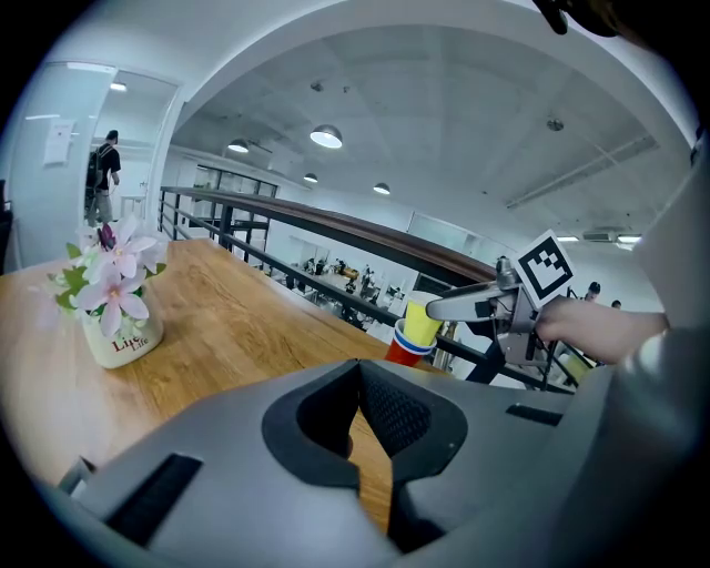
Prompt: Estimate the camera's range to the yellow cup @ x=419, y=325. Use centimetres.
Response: Somewhere near 22.7 centimetres.

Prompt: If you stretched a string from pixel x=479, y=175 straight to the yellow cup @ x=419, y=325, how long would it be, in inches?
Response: approx 202.2 inches

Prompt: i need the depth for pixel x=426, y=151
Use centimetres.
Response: 328.1 centimetres or so.

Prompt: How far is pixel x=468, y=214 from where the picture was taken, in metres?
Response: It's 4.283 metres away.

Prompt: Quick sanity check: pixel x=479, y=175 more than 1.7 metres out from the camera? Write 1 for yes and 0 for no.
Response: 1

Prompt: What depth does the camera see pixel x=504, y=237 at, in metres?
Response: About 4.055 metres from the camera.

